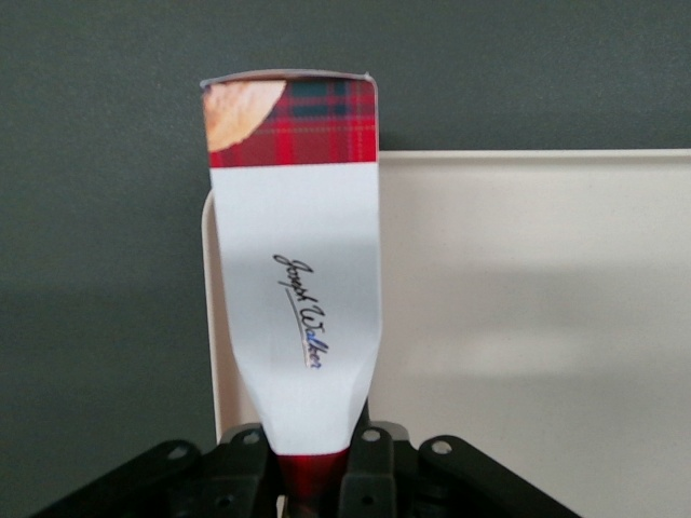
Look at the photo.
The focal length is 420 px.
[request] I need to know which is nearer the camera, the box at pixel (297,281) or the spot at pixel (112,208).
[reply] The box at pixel (297,281)
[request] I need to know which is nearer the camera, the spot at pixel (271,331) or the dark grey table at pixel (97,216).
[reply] The spot at pixel (271,331)
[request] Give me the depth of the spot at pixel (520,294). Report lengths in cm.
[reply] 20.7 centimetres
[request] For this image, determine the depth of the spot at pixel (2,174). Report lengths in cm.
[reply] 19.9 centimetres
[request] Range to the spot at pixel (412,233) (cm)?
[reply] 20.3 centimetres
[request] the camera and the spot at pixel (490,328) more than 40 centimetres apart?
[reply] No
